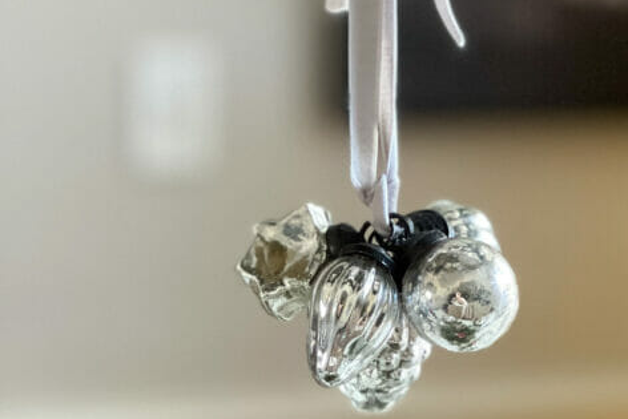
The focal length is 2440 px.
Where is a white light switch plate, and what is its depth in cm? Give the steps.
Location: (174, 107)
Opposite edges: (169, 180), (178, 35)
Size in the image = √((178 - 169)² + (180 - 35)²) = 145 px
Real size ≈ 12.4 cm
Distance from the camera = focal length · real size / size in the image = 2440 · 12.4 / 145 = 208.7 cm
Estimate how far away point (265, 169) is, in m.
2.125
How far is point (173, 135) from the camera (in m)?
2.091
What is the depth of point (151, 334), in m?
2.095
